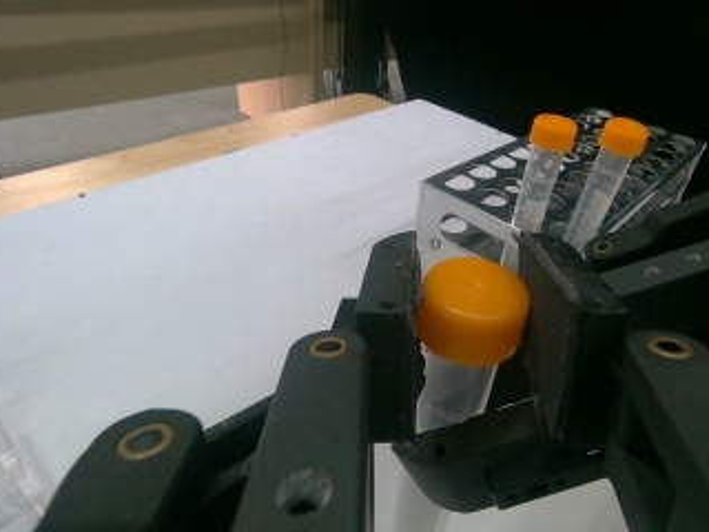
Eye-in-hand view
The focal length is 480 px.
1. If the rule is 'grab the orange cap seen at <625, 134> unless it is closer to the camera than the orange-capped tube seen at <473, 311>', should the orange cap seen at <625, 134> be grabbed?
1) no
2) yes
2
2. Moving the orange-capped tube only sideways to close the gap with the orange cap seen at <625, 134>, does it go right or left?
1) left
2) right
2
3. Does the orange-capped tube lie within pixel columns width / 2 to width?
1) yes
2) no
1
4. To find the orange cap seen at <625, 134> in a copy of this photo rotated 180 degrees, should you look on the right or left?
1) left
2) right
1
5. If someone said the orange-capped tube is nearer the camera than the orange cap seen at <625, 134>, would they be right or wrong?
1) right
2) wrong
1
